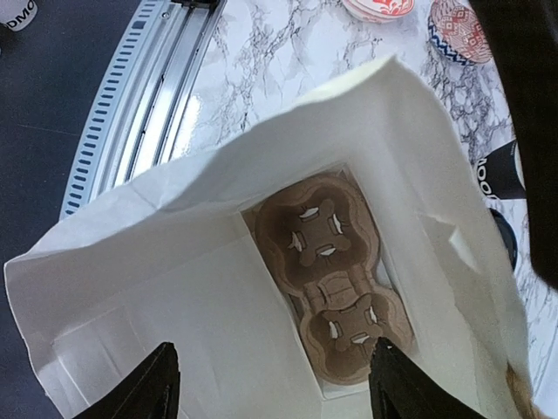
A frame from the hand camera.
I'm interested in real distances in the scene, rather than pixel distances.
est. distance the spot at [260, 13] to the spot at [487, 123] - 37.6 cm
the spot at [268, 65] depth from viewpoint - 34.4 cm
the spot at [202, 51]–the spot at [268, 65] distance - 8.6 cm
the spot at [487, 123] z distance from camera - 37.2 cm
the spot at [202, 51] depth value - 33.9 cm
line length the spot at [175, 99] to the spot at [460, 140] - 38.5 cm
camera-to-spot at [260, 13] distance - 35.2 cm
